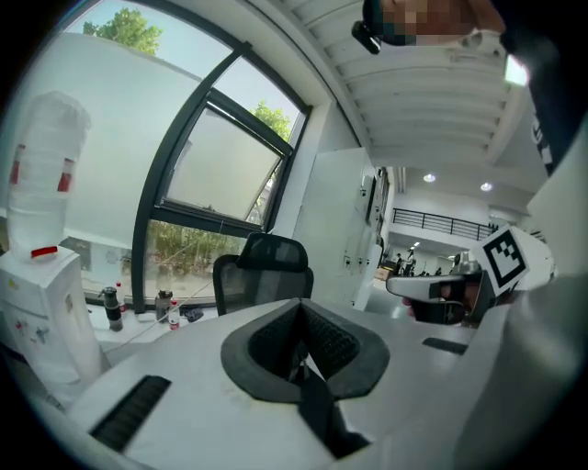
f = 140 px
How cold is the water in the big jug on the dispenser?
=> Can't tell from a photo.
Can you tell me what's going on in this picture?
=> It's a fisheye view of a bright office-like room with a pale table, a dark chair by large windows, a water dispenser on the left, and a person partly visible at the top.
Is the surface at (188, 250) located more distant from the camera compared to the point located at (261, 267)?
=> yes
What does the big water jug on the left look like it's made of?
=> Clear plastic.
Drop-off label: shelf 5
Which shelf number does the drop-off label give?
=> The label gives shelf 5.
